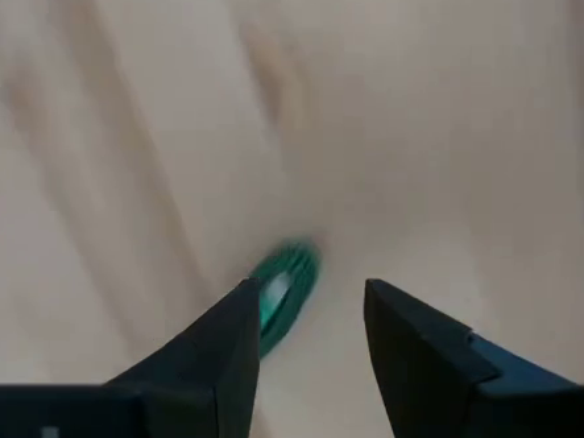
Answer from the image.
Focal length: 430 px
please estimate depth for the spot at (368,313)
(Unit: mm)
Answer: That's 102 millimetres.
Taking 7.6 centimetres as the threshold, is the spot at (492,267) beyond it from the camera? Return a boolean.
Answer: true
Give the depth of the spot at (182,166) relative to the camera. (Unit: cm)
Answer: Around 14.8 centimetres.
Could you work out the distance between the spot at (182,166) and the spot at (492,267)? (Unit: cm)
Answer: roughly 10.8 centimetres
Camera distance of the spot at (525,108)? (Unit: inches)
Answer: It's about 4.9 inches away.
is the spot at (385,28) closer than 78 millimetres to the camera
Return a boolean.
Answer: false
